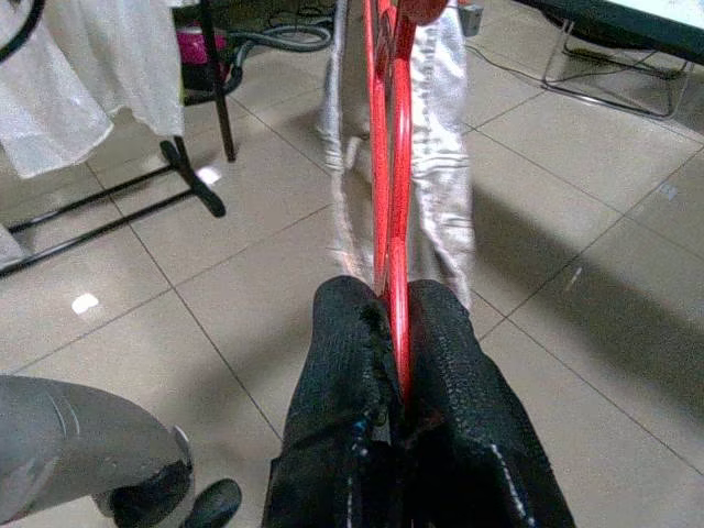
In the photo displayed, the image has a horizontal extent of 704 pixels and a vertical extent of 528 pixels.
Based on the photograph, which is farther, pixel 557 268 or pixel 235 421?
pixel 557 268

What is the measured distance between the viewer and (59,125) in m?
1.031

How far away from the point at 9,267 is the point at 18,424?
0.955m

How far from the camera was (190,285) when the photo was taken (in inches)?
39.83

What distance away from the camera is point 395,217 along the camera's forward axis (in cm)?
8.5

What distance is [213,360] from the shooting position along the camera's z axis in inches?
35.28

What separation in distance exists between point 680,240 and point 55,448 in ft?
4.368

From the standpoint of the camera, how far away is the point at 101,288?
1004mm

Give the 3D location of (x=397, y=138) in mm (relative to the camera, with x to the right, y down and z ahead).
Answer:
(8, -23, 82)

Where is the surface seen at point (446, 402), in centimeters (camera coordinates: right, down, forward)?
(1.3, 1.9, 6.1)

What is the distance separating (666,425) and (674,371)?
0.123 meters

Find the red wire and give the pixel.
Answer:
(391, 198)

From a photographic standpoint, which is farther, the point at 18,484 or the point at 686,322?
the point at 686,322

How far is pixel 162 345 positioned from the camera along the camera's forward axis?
914 mm

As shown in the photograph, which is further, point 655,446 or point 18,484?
point 655,446

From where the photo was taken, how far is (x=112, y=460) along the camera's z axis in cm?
38.0

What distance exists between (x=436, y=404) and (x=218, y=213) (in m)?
1.177

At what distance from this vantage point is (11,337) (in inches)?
36.27
